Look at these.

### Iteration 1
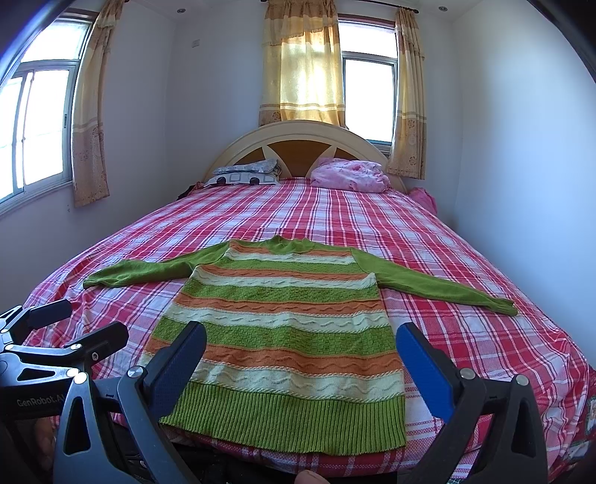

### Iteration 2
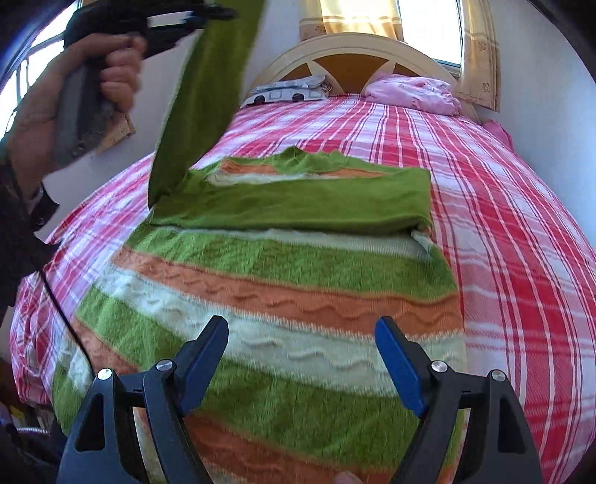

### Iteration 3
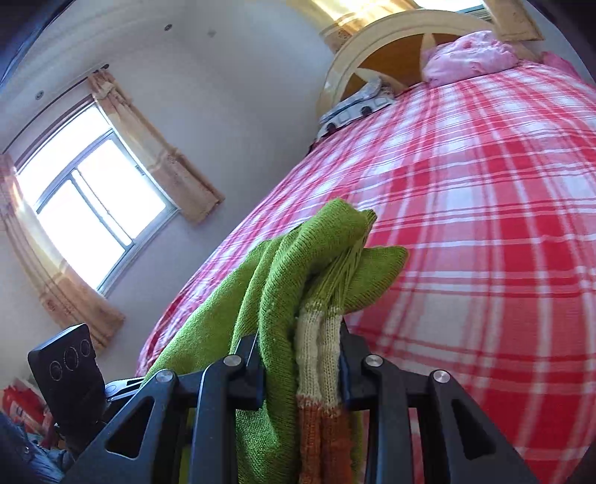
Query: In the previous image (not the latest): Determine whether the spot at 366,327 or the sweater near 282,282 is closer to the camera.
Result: the spot at 366,327
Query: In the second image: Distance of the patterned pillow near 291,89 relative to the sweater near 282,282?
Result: about 58.6 inches
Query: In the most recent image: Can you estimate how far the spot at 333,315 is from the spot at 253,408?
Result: about 2.1 inches
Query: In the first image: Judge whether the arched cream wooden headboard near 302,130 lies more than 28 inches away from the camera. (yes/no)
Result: yes
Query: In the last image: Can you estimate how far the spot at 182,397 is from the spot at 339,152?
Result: about 32.2 inches
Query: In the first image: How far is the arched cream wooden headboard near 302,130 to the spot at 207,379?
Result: about 76.0 inches
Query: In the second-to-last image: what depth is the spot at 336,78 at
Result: about 50.3 inches
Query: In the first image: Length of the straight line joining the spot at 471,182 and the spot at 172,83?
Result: about 123.5 inches
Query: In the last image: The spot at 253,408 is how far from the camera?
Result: about 2.6 inches
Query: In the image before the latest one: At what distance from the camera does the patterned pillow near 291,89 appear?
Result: about 46.8 inches
